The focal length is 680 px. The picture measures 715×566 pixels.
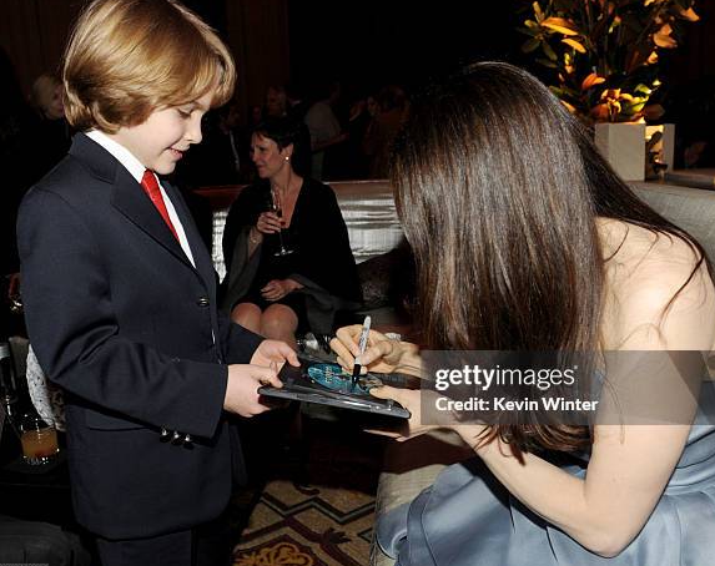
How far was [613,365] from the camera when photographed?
1195 millimetres

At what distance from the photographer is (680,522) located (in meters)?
1.25

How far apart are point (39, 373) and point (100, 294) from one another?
0.97m

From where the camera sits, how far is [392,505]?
5.60ft

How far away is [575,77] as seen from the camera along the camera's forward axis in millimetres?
2735

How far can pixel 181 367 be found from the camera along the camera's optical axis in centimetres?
134

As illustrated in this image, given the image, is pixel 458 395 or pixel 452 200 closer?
pixel 452 200

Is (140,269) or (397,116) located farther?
(397,116)

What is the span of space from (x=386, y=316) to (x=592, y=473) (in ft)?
7.81

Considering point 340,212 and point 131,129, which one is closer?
point 131,129

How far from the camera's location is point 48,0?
870 centimetres

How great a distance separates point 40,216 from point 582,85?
7.07 feet

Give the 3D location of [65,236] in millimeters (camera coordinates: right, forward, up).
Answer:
(-524, 1222, 84)

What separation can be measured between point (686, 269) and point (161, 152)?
1011mm

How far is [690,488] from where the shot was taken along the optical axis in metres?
1.31

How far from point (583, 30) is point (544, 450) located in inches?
70.7

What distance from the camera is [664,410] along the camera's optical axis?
115 cm

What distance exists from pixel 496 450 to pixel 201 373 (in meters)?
0.59

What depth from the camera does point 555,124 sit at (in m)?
1.17

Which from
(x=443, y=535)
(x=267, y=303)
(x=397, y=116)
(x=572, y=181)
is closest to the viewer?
(x=572, y=181)

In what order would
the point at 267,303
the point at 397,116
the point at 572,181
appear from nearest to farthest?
the point at 572,181 → the point at 267,303 → the point at 397,116

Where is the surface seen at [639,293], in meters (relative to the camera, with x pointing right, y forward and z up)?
(0.48, 1.16, -0.02)

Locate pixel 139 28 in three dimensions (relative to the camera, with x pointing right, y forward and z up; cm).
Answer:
(-40, 126, 47)
